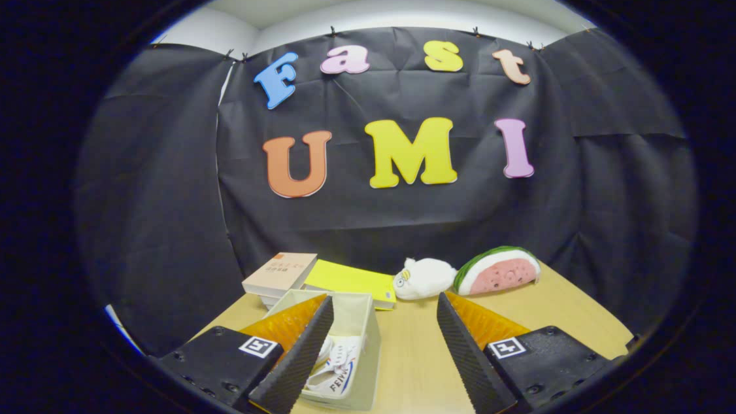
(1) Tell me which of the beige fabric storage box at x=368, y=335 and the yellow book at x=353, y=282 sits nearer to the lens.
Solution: beige fabric storage box
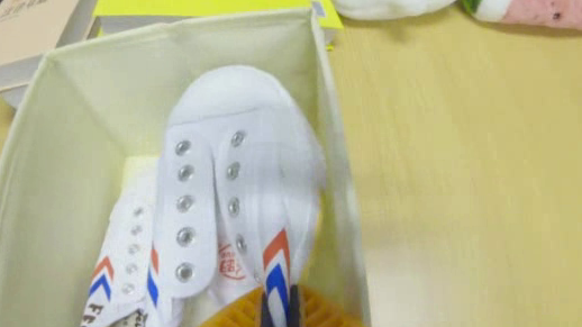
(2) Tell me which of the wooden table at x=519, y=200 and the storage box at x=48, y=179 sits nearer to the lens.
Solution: storage box
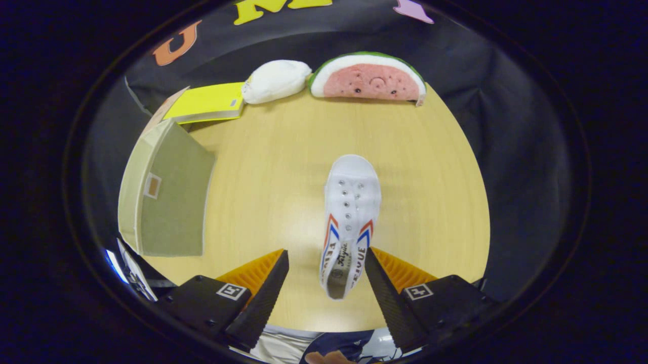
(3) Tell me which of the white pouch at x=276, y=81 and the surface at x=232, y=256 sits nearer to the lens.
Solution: surface at x=232, y=256
